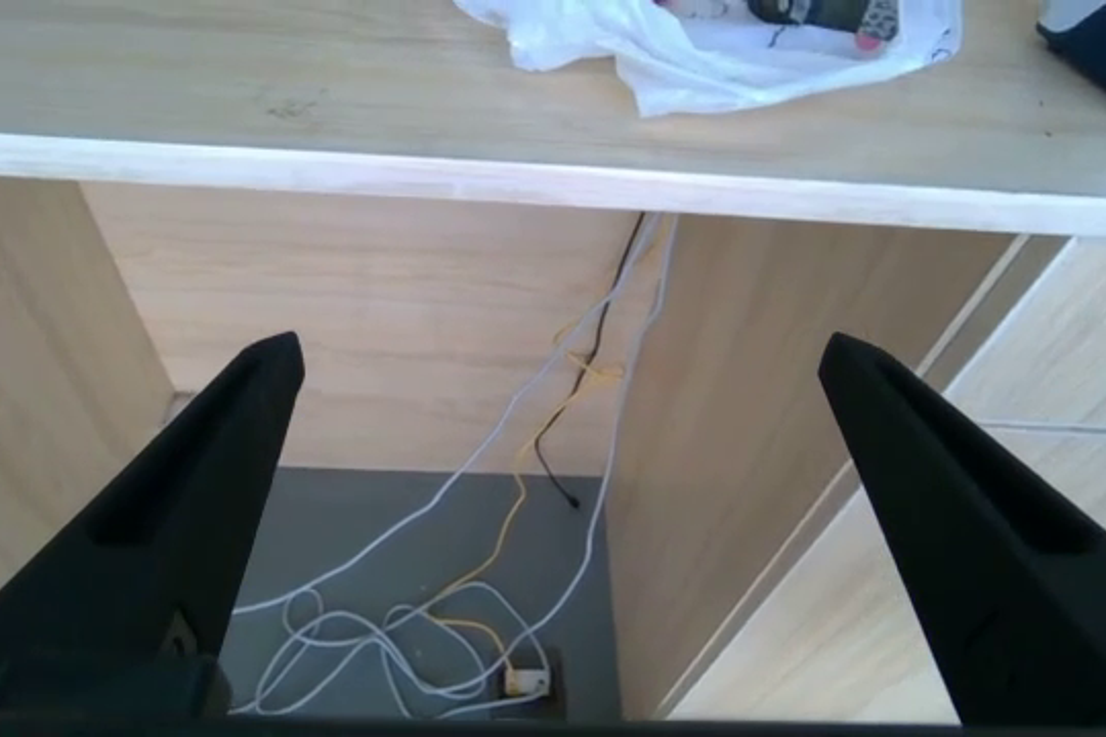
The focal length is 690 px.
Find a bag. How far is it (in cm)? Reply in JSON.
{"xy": [719, 62], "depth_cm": 27.5}
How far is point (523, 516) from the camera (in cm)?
128.5
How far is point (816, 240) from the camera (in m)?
0.529
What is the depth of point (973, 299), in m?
0.343
